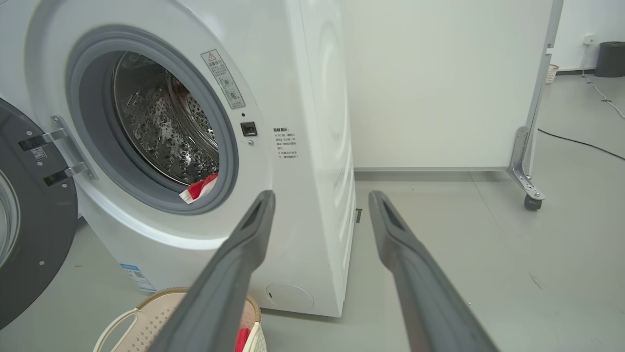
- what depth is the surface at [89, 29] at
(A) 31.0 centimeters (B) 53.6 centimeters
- (A)
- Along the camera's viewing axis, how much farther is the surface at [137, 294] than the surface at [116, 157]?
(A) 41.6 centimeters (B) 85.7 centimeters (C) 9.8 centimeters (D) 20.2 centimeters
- (D)
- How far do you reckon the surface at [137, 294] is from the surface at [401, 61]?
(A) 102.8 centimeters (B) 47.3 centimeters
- (A)
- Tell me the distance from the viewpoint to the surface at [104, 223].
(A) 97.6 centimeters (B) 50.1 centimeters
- (B)
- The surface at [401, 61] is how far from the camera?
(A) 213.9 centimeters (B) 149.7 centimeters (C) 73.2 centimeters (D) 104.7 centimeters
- (C)
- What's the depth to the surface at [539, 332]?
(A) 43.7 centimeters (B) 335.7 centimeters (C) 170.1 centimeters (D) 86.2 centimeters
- (A)
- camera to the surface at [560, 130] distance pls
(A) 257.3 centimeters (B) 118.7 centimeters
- (B)
